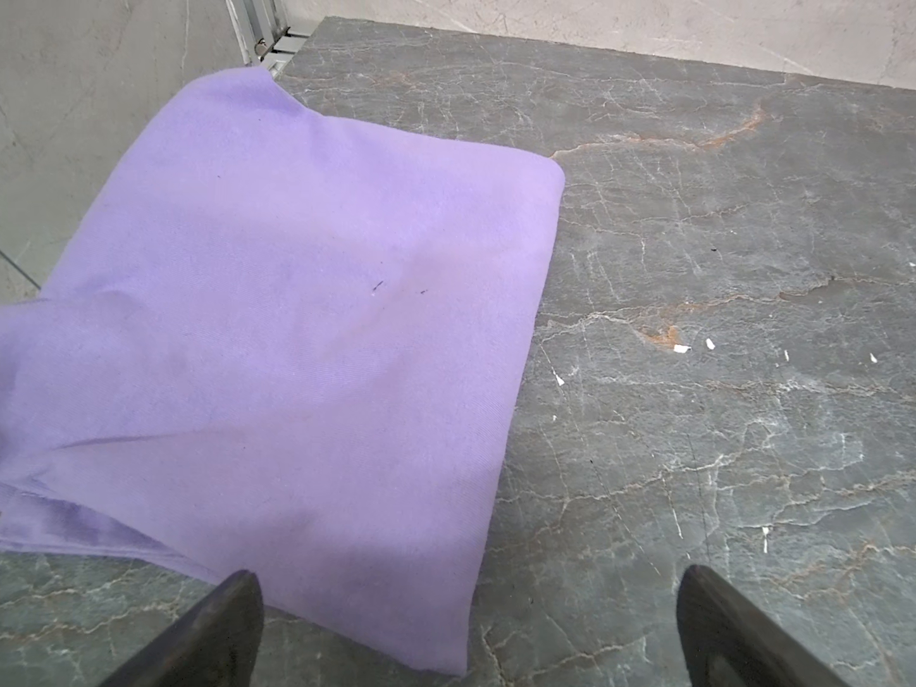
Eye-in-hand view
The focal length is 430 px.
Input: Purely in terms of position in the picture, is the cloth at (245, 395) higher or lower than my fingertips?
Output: higher
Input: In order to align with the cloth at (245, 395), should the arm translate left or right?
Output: left
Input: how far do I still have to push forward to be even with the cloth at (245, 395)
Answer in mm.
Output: 70 mm
